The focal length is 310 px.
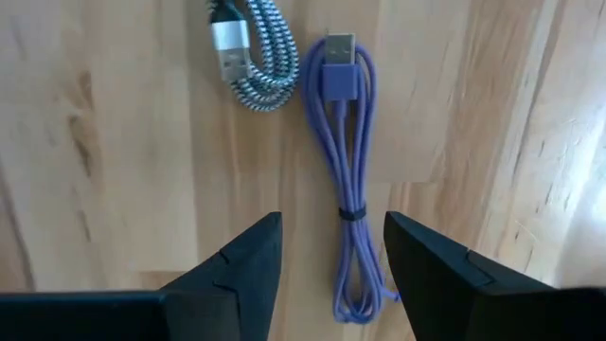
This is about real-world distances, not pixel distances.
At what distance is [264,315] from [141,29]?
126 millimetres

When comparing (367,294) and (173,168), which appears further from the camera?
(367,294)

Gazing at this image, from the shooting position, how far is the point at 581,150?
0.165 metres

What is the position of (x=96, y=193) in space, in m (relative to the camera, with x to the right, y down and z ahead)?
(-0.104, 0.011, 0.148)

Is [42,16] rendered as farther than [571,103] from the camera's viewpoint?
No

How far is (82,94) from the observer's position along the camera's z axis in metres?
0.135

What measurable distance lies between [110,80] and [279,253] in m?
0.109

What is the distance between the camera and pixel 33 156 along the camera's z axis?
14.0 centimetres

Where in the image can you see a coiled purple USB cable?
(347, 190)

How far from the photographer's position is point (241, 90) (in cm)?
12.9

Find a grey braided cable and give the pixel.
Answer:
(230, 36)

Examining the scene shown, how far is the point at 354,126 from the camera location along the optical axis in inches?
5.73

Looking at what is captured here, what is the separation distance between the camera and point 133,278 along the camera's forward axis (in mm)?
162

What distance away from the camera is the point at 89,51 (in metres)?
0.130

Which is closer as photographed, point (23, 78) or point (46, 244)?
point (23, 78)

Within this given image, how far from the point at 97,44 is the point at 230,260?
0.396 feet

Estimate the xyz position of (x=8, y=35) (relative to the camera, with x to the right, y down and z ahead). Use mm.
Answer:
(-125, -56, 126)

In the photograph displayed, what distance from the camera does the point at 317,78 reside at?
13.4cm

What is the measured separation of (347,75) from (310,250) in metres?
0.093
